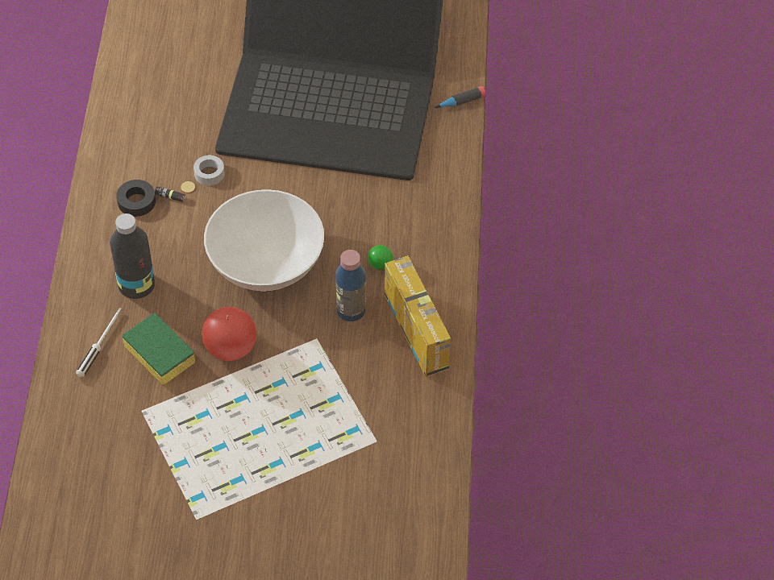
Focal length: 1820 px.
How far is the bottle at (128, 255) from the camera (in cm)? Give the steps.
Actual size ≈ 5.6 cm
Endpoints: (113, 259), (149, 252)
Size in pixels = √((149 − 113)² + (259 − 252)²) = 37 px
Distance from the camera = focal length × actual size / size in pixels = 1820 × 5.6 / 37 = 275.5 cm
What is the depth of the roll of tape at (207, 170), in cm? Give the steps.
Actual size ≈ 5.0 cm
Endpoints: (193, 170), (223, 170)
Size in pixels = 223 − 193 = 30 px
Distance from the camera = focal length × actual size / size in pixels = 1820 × 5.0 / 30 = 303.3 cm
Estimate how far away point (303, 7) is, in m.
3.159
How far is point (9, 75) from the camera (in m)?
4.158
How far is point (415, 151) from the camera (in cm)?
307.3
